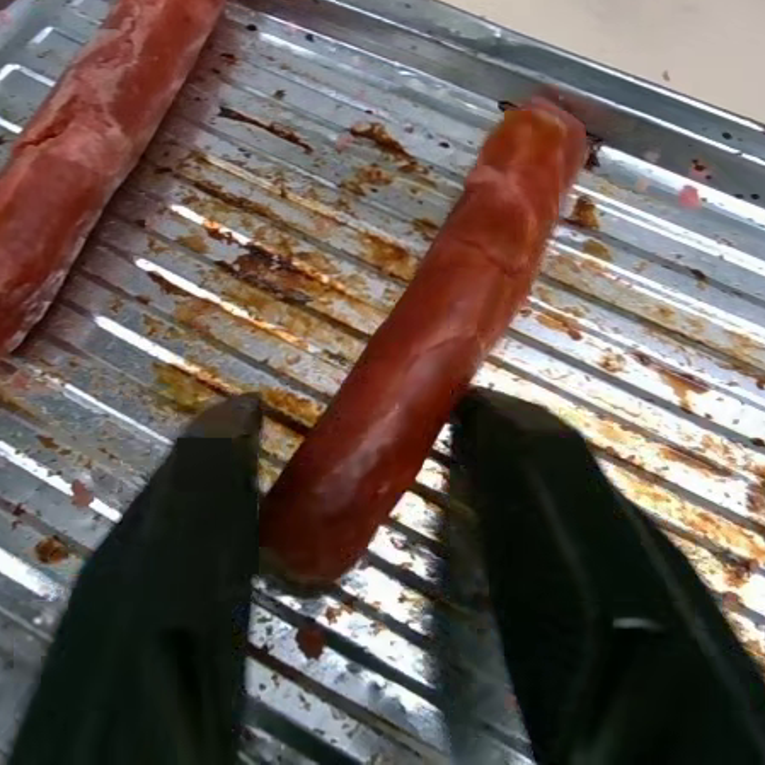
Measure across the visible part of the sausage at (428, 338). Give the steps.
Real size ~ 1.6 cm
Endpoints: (391, 315), (478, 369)
Size in the image = sqrt((478 - 391)**2 + (369 - 315)**2) = 102 px
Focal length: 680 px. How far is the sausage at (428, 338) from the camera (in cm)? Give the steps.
Depth = focal length * real size / size in the image = 680 * 1.6 / 102 = 10.7 cm
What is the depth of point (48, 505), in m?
0.10
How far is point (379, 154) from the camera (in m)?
0.13
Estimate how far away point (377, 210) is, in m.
0.12
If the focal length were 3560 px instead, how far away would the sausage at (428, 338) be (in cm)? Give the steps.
Depth = focal length * real size / size in the image = 3560 * 1.6 / 102 = 55.8 cm
